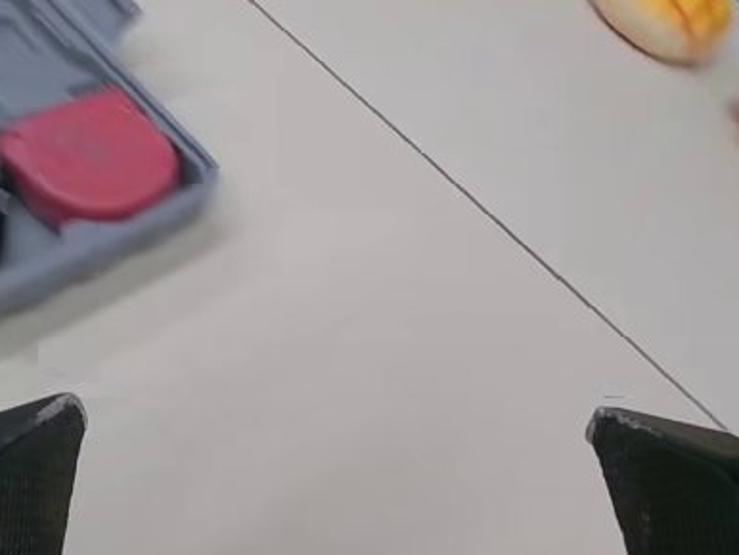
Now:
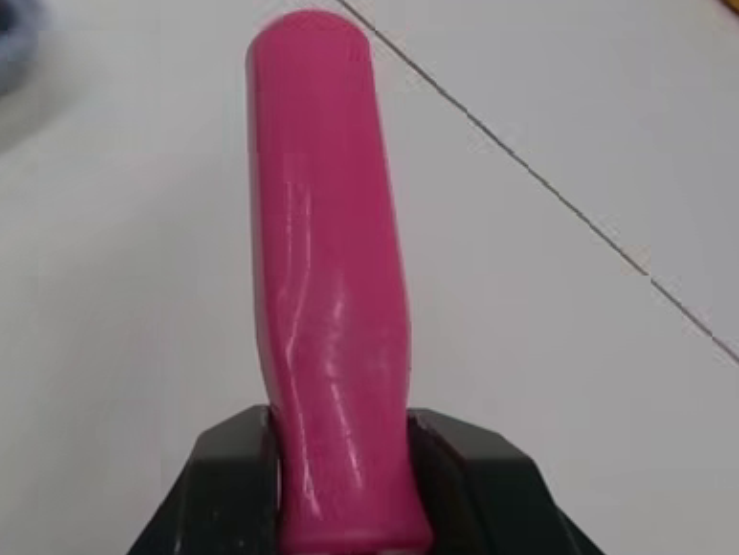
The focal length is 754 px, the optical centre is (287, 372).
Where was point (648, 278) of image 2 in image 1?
[695, 405]
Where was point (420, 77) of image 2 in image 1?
[500, 230]
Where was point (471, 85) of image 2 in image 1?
[544, 238]
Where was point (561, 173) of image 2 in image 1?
[619, 313]
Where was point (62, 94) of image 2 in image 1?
[224, 231]
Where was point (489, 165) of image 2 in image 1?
[555, 303]
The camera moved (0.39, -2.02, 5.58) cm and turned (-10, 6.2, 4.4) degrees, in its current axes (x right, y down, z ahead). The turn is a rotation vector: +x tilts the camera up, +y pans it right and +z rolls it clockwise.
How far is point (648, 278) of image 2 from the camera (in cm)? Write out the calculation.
Same point in image 1: (695, 405)
Lens distortion: small
Corrected for the turn = (695, 405) rotated by (10, -6.2, -4.4) degrees = (595, 247)
Parallax in x = 595 - 648 = -53 px
Pixels from centre = 595 - 287 = 308 px
Depth = (focal length · move right - pixels from centre · move ahead) / parallax = (754 · 0.39 - 308 · 5.58) / (-53) = (294.06 - 1718.64) / (-53) = -1424.58 / (-53) = 26.9 cm
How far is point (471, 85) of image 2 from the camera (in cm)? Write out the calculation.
Same point in image 1: (544, 238)
Lens distortion: small
Corrected for the turn = (544, 238) rotated by (10, -6.2, -4.4) degrees = (450, 86)
Parallax in x = 450 - 471 = -21 px
Pixels from centre = 450 - 287 = 163 px
Depth = (focal length · move right - pixels from centre · move ahead) / parallax = (754 · 0.39 - 163 · 5.58) / (-21) = (294.06 - 909.54) / (-21) = -615.48 / (-21) = 29.3 cm
